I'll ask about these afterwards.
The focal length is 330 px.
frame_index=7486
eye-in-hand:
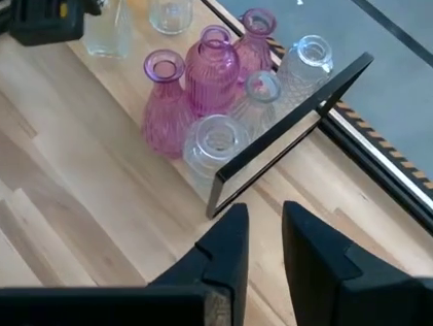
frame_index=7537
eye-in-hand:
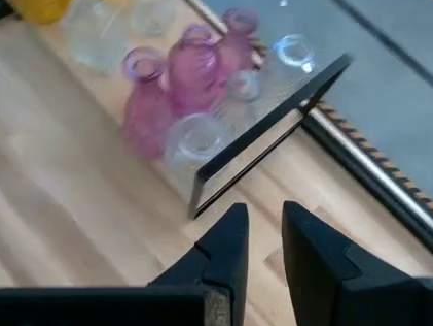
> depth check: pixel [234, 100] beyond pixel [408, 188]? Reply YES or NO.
NO
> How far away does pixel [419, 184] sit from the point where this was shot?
1.462 meters
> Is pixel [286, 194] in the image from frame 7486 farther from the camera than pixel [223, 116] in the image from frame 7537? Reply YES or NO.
YES
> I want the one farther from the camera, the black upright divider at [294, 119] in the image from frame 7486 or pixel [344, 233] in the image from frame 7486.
Pixel [344, 233] in the image from frame 7486
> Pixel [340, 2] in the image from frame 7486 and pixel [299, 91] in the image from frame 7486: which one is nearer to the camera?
Pixel [299, 91] in the image from frame 7486
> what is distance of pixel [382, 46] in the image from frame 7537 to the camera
1.730 meters
